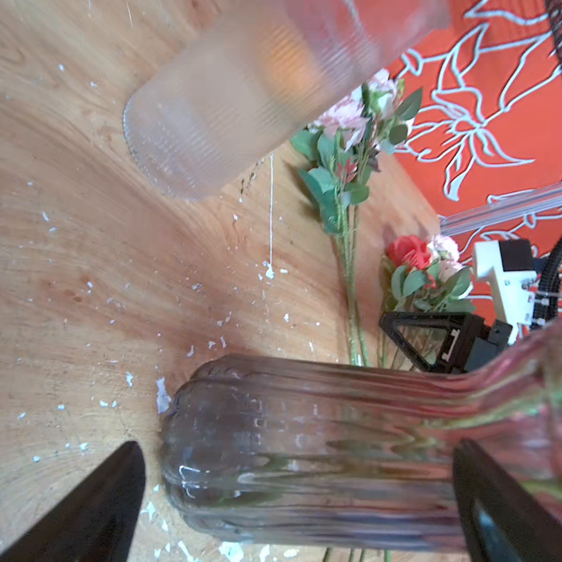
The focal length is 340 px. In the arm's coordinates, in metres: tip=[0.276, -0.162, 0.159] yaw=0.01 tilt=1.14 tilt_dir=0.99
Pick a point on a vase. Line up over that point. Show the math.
Vase: at (306, 452)
Where the gripper would land: (74, 439)
Offset right in the picture ≈ 0.058 m
Offset up in the picture ≈ -0.005 m
Picture right, in the arm's axes = (cos(yaw), sin(yaw)) = (cos(0.01), sin(0.01)) = (1.000, 0.010)
Picture up, in the arm's axes = (-sin(yaw), cos(yaw)) = (-0.010, 1.000)
Move = offset right × picture right + offset up × picture up = 0.058 × (1.000, 0.010) + (-0.005) × (-0.010, 1.000) = (0.058, -0.004) m
Target = tip + move = (0.276, -0.162) + (0.058, -0.004) = (0.334, -0.166) m
Distance to move = √(0.058² + (-0.004)²) = 0.058 m
Lined up to begin with (within 0.02 m)? 0.058 ≥ 0.02, so no
